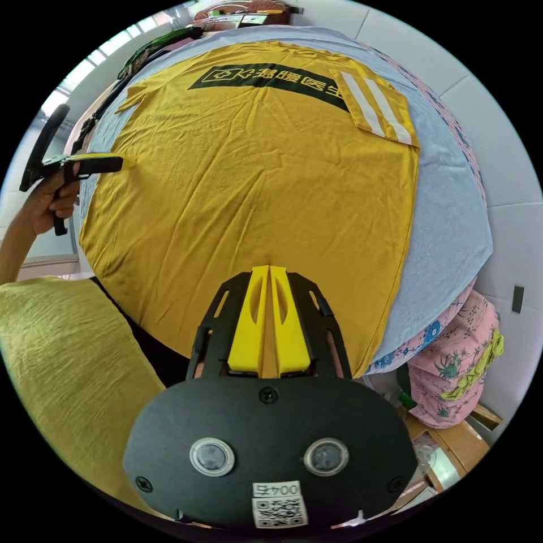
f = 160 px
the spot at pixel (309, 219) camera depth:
18.6 centimeters
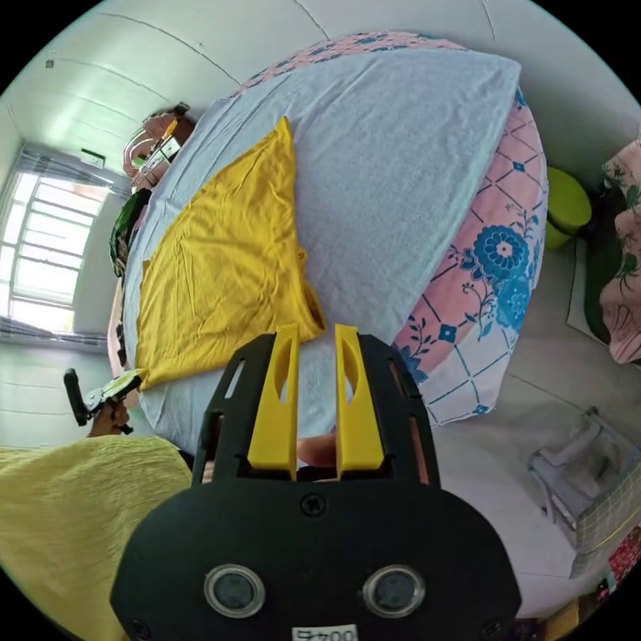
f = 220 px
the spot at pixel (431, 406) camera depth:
17.3 centimeters
